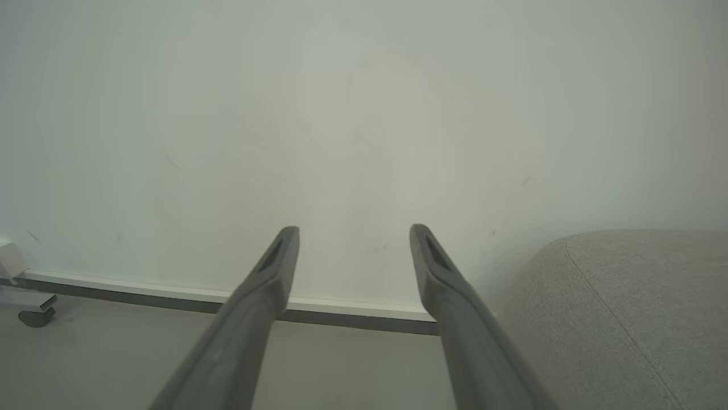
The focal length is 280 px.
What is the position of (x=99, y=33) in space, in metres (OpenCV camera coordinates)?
(-0.386, -0.280, 0.380)

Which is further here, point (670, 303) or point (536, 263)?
point (536, 263)

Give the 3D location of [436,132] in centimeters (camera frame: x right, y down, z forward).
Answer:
(9.7, -12.8, 38.0)

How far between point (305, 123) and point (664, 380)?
0.441 m

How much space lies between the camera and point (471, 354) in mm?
64

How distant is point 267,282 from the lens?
84 mm

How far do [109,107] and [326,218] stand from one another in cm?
39.1

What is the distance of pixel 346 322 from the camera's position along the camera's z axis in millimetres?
587

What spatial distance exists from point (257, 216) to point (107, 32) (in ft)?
1.107

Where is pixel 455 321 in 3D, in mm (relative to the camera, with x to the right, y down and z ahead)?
(24, 25, 73)

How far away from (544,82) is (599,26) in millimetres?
76

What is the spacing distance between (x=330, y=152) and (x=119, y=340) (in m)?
0.612

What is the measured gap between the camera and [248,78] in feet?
1.259

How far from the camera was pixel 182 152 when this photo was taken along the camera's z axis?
0.452 metres

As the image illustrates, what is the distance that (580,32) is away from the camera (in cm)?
30.5

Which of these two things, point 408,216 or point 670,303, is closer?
point 670,303

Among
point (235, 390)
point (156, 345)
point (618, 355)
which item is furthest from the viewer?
point (156, 345)

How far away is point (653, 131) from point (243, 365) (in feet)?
1.655

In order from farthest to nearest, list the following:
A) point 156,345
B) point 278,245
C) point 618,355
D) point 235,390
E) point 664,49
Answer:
point 156,345 > point 664,49 > point 618,355 > point 278,245 > point 235,390

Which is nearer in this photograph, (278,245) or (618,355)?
(278,245)

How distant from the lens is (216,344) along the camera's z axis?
0.213 ft

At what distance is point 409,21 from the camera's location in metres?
0.326

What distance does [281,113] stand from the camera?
40.0 cm
